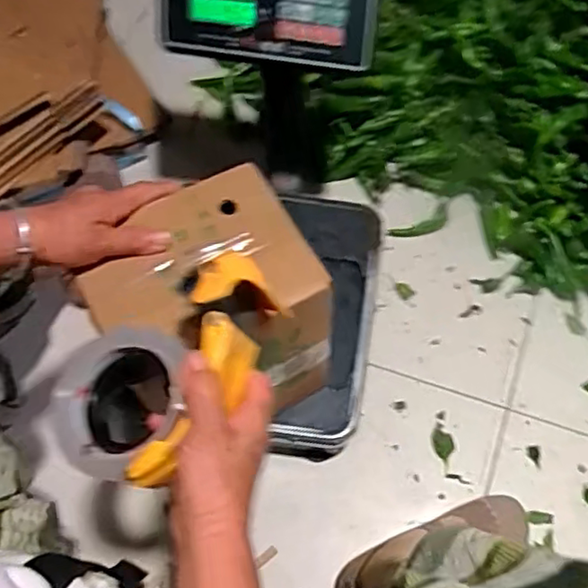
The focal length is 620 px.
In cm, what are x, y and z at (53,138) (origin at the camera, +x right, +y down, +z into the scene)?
(-32.1, -20.7, 89.9)

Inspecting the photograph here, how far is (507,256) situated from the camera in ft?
2.94

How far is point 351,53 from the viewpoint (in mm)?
697

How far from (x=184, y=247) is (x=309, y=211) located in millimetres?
343

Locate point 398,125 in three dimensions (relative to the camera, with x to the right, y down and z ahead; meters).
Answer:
(0.161, -0.255, 0.956)

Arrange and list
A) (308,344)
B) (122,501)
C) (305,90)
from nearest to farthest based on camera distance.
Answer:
1. (308,344)
2. (122,501)
3. (305,90)

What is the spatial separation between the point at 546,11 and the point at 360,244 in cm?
46.3

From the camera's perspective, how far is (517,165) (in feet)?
2.96

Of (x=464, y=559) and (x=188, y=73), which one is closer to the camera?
(x=464, y=559)

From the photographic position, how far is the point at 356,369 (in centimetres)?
74.9

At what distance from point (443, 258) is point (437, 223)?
2.22 inches

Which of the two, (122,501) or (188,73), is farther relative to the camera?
(188,73)

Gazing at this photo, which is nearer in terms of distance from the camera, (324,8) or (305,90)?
(324,8)

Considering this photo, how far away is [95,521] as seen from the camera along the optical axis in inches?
31.10

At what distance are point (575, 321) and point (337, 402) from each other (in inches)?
15.16

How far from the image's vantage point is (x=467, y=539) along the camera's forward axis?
1.401 ft

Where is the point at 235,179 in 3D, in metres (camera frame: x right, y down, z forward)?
(-0.050, -0.101, 0.571)

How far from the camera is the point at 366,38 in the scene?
0.69 meters

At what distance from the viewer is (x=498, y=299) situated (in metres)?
0.88

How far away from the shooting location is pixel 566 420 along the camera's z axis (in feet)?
2.59

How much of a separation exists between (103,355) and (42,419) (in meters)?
0.43

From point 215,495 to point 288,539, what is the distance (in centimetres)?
41.6

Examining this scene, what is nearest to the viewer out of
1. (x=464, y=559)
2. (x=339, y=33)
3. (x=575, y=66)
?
(x=464, y=559)
